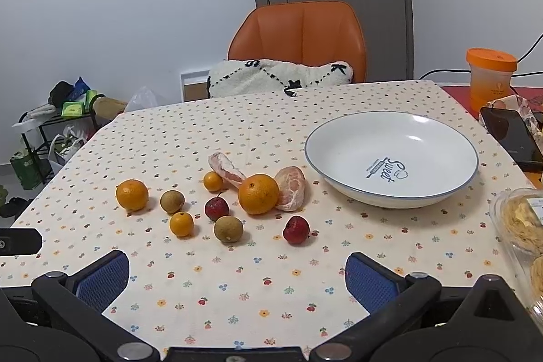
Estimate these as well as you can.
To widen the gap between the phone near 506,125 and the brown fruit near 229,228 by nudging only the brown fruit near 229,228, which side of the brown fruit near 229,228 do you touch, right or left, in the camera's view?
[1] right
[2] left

1

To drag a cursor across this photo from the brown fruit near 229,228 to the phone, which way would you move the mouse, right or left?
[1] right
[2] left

1

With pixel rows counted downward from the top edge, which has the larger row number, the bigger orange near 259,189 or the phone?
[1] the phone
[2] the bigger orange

2

